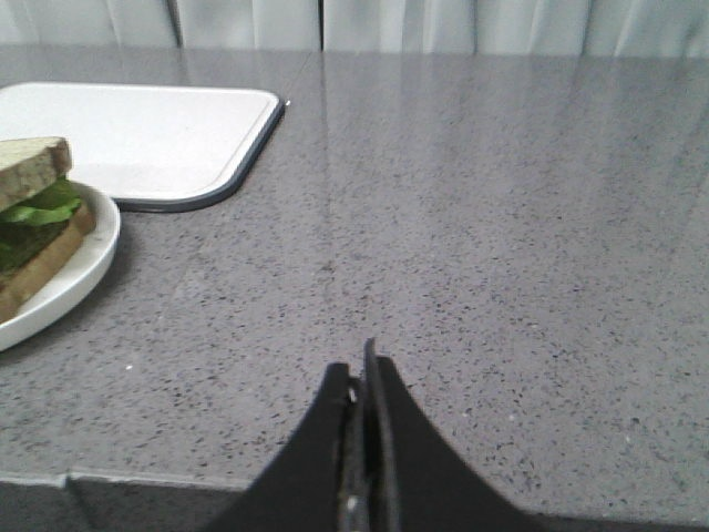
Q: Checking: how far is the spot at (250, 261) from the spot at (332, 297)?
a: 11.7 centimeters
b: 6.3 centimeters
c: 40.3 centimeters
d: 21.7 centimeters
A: b
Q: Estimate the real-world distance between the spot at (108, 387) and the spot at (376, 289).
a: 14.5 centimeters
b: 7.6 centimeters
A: a
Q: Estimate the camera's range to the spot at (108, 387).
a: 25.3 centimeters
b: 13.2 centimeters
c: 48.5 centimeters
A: a
